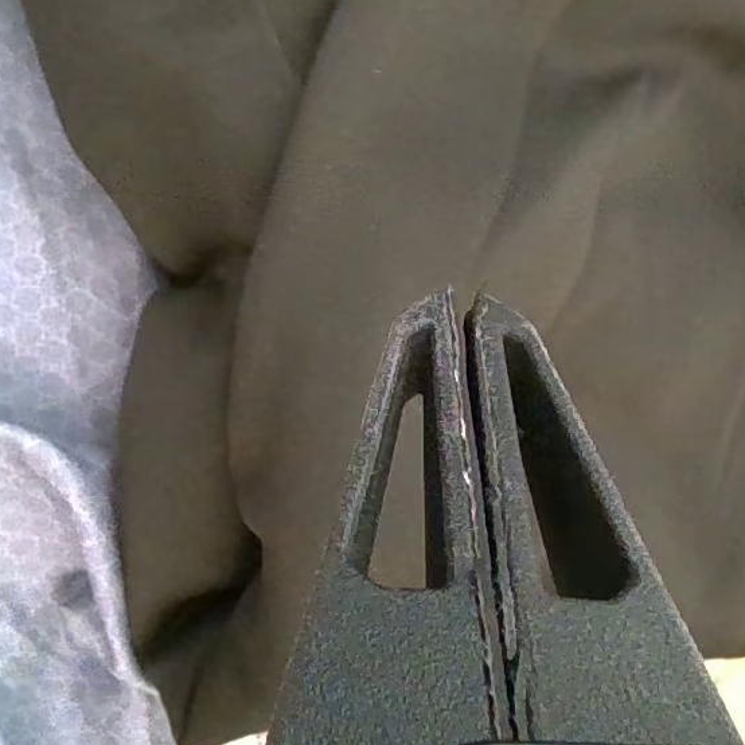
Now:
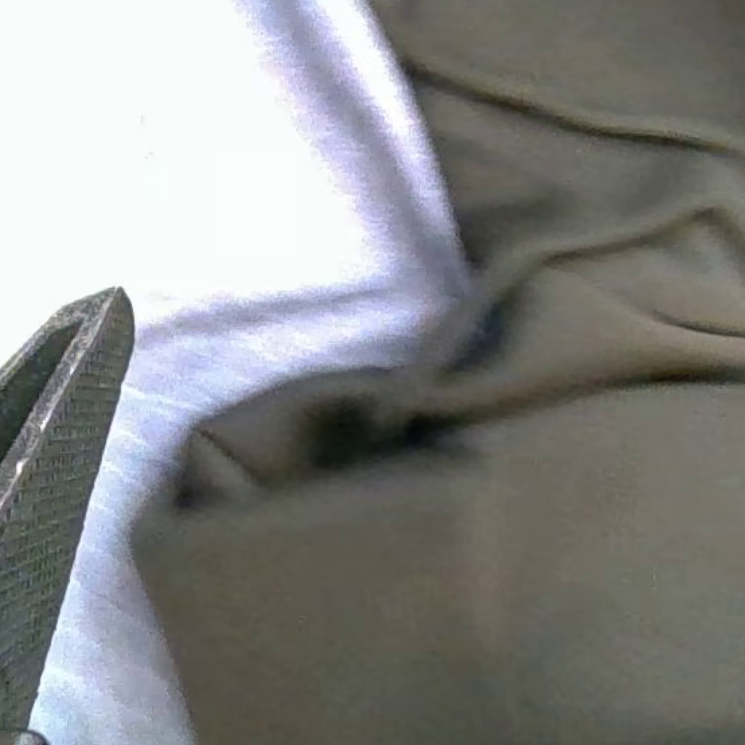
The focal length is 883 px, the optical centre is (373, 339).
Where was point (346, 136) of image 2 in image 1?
out of view
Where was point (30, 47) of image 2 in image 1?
out of view
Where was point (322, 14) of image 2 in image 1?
out of view
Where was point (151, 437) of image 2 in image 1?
out of view
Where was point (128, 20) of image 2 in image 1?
out of view
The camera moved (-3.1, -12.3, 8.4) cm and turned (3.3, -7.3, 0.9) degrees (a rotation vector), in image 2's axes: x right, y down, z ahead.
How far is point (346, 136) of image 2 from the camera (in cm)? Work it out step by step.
In image 1: out of view, so can't triangulate
Depth by eye ≈ 19.1 cm
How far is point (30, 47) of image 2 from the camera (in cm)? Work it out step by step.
In image 1: out of view, so can't triangulate
Depth by eye ≈ 17.0 cm
